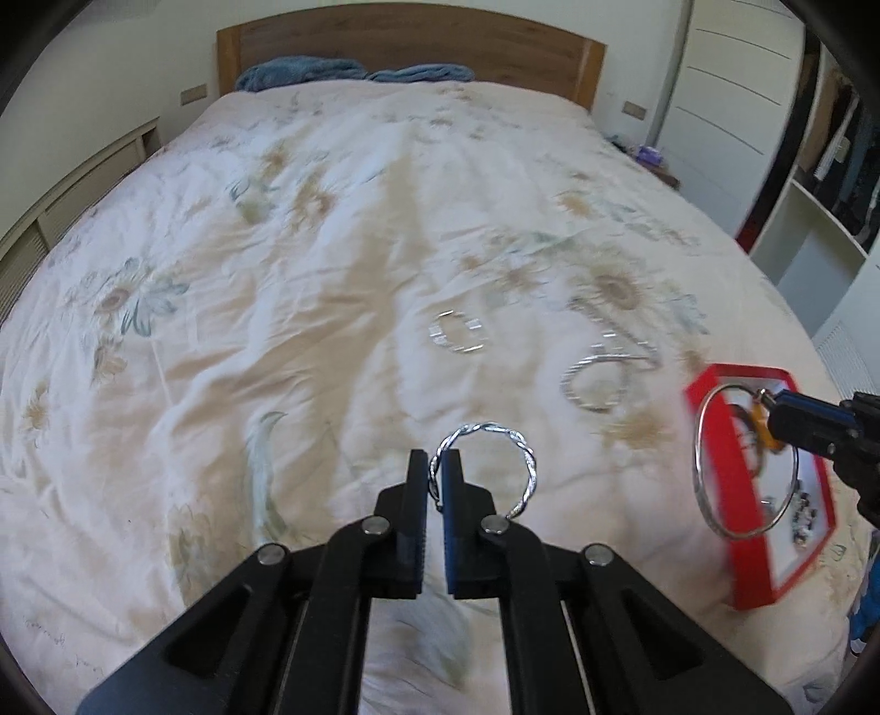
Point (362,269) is 1.8 cm above the bed.
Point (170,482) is 2.0 cm above the bed.
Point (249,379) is 2.0 cm above the bed.
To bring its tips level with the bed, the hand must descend 5.9 cm.
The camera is 18.5 cm above the bed.
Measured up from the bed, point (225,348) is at 1.6 cm.
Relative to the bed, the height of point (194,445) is 1.9 cm.
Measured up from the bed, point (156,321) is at 1.7 cm.
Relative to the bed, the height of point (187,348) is 1.6 cm.
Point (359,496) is 0.0 cm above the bed.
